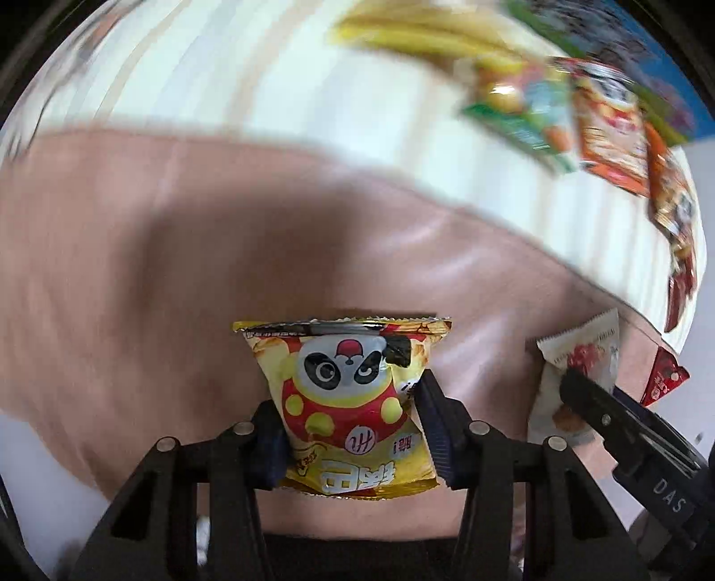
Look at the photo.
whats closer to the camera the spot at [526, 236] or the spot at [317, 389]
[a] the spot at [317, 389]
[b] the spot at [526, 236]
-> a
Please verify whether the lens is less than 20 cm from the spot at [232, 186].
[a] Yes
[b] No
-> a
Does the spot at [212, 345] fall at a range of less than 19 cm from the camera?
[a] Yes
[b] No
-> a
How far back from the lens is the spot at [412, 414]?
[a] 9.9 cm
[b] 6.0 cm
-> a
